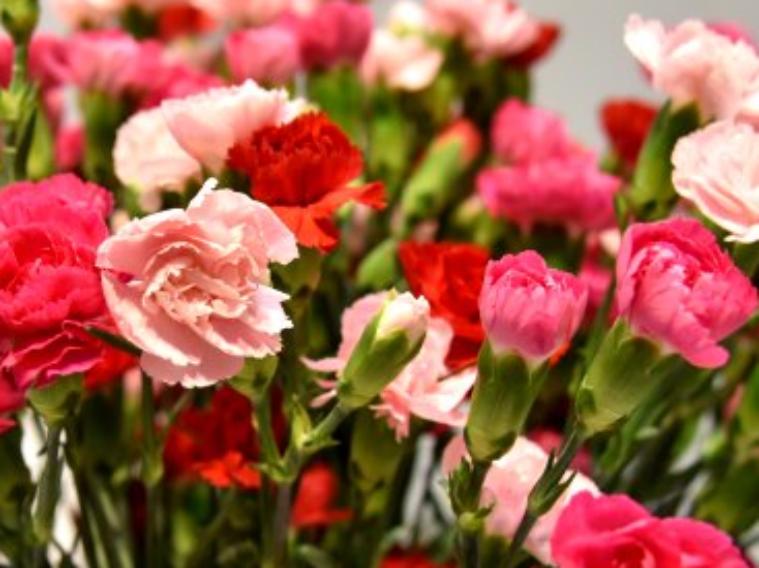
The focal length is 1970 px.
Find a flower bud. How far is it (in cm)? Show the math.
Pixel: (383, 350)
Edge pixels: (344, 407), (418, 298)
Apparent size = √((418 − 344)² + (407 − 298)²) = 132 px
Real size ≈ 2.6 cm
Distance = focal length × real size / apparent size = 1970 × 2.6 / 132 = 38.8 cm
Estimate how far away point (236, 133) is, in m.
0.403
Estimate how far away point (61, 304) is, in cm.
36.8
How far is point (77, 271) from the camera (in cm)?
36.9
